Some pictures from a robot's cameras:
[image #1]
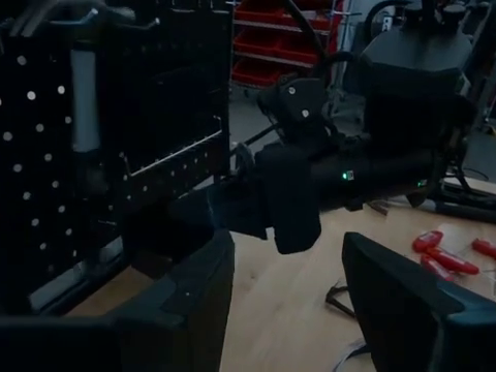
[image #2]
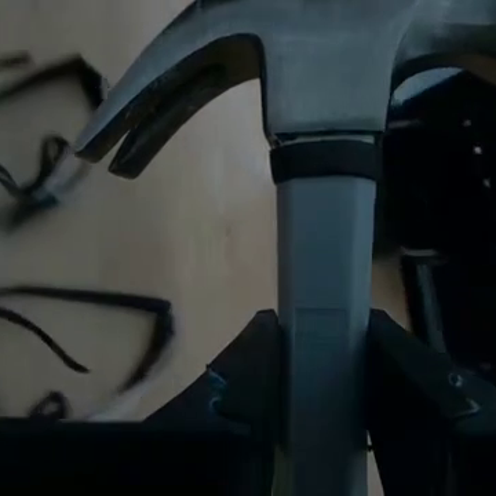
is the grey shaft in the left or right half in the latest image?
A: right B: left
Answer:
A
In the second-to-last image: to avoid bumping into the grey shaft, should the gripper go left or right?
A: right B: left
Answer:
A
